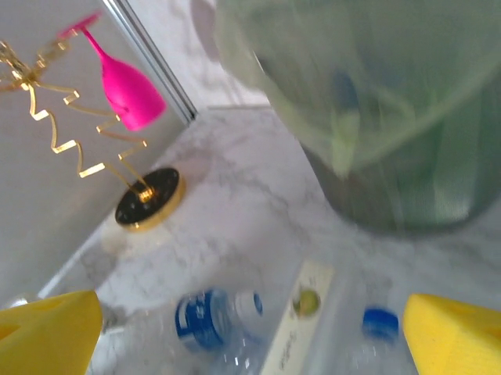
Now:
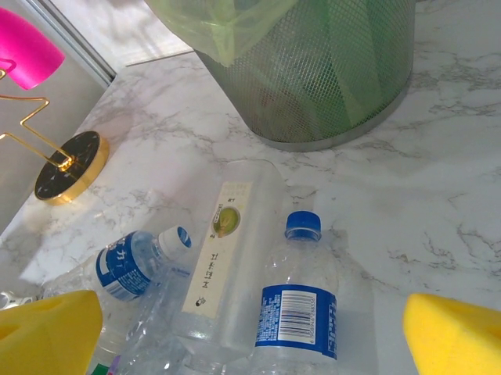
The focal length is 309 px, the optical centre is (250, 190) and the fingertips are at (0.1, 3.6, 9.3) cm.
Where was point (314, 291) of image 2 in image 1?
out of view
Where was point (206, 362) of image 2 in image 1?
out of view
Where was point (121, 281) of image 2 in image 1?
[197, 337]
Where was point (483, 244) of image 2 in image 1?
out of view
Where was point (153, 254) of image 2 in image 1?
[228, 315]
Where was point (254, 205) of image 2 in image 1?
[333, 292]
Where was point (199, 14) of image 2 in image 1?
[322, 128]
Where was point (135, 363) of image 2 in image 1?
out of view
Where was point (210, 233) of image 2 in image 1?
[289, 311]
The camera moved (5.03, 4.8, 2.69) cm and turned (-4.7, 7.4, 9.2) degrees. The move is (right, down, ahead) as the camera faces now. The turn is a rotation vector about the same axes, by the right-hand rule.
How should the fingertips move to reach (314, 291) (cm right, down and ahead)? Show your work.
In image 1: out of view, so can't triangulate
Depth by eye ≈ 21.6 cm
Right of the camera = (x − centre x) × depth / focal length = (314 − 250) × 21.6 / 309 = 4.5 cm
Down from the camera = (y − centre y) × depth / focal length = (291 − 190) × 21.6 / 309 = 7.1 cm
From the fingertips = (right, down, depth) − fingertips = (4.5, 7.1, 21.6) − (0.1, 3.6, 9.3) = (4.4, 3.5, 12.3) cm
Between the fingers? no
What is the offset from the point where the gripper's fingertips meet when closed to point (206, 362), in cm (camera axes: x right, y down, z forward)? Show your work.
In image 1: out of view, so can't triangulate
Depth by eye ≈ 24.4 cm
Right of the camera ≈ -3.5 cm
Down from the camera ≈ 13.8 cm
From the fingertips = (right, down, depth) − fingertips = (-3.5, 13.8, 24.4) − (0.1, 3.6, 9.3) = (-3.6, 10.2, 15.1) cm
Between the fingers? no
